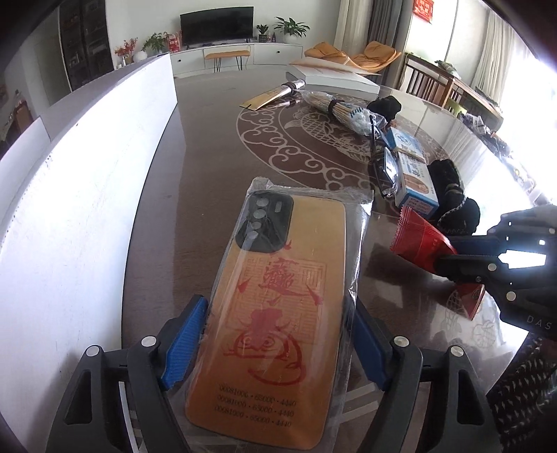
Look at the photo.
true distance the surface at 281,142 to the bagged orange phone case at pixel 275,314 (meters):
0.19
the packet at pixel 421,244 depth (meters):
0.12
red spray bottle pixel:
not visible
